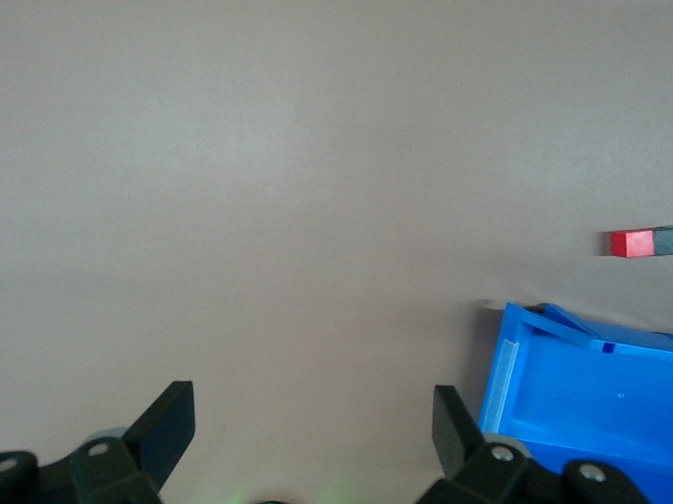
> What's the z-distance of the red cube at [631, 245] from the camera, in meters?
0.545
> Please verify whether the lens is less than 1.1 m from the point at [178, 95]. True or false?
true
